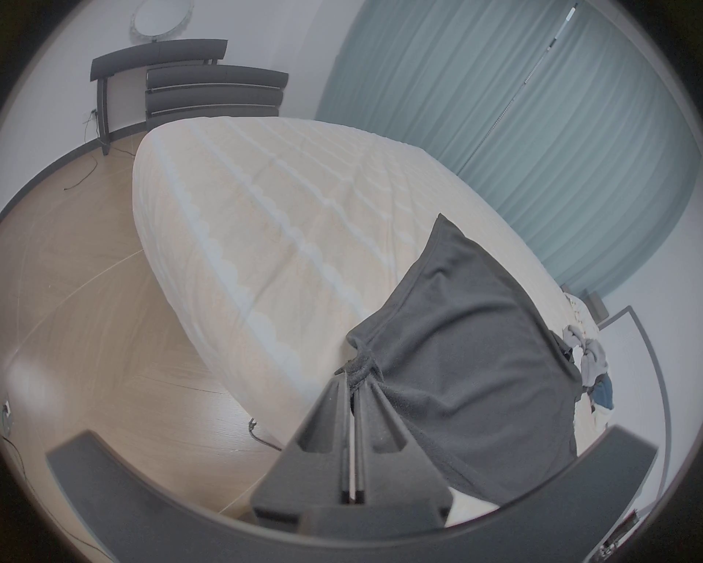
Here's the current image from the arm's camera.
1. Can you estimate how far pixel (368, 204) is from pixel (405, 332)? [m]
0.200
2. Tell me which of pixel (253, 153) and pixel (507, 253) sits nearer to the lens.
pixel (253, 153)
3. the depth at pixel (223, 178)? [m]
0.189
4. I'd like to know the distance between pixel (223, 178) and pixel (206, 417). [m]
0.522
